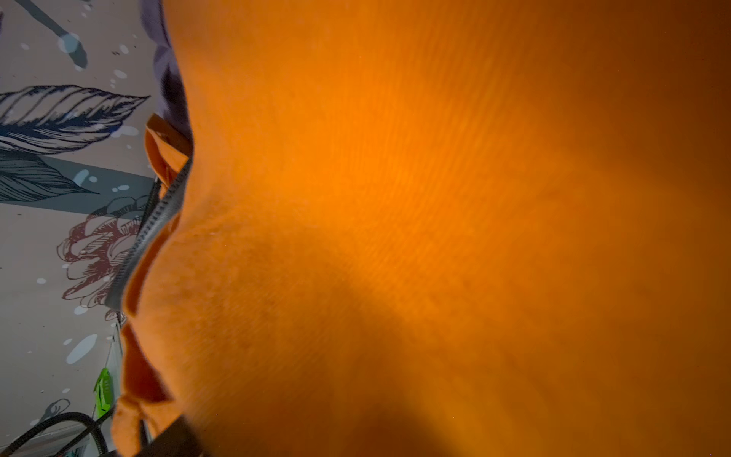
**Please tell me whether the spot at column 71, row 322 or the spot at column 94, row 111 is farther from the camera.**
the spot at column 71, row 322

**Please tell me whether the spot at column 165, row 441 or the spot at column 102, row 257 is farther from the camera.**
the spot at column 102, row 257

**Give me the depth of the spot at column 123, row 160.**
47.6 cm

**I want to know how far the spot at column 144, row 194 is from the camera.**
51.7 cm

